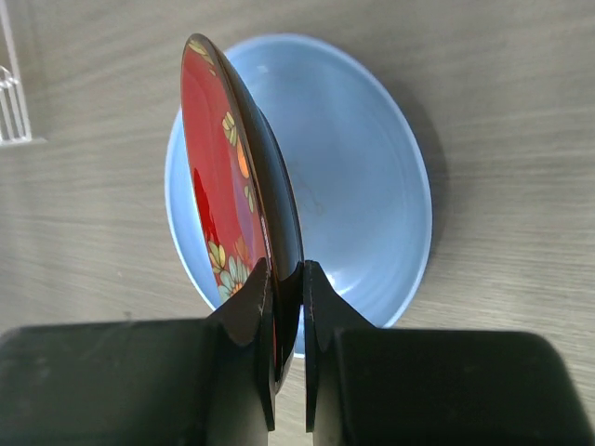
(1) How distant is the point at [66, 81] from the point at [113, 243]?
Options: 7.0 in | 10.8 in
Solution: 7.0 in
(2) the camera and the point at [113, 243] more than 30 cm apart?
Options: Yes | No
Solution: Yes
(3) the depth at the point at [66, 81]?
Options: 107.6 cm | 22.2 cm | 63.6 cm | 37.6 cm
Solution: 37.6 cm
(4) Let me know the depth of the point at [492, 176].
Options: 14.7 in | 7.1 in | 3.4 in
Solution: 7.1 in
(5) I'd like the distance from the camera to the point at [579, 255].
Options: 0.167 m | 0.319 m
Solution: 0.167 m
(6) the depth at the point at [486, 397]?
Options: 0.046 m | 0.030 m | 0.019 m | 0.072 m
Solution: 0.030 m
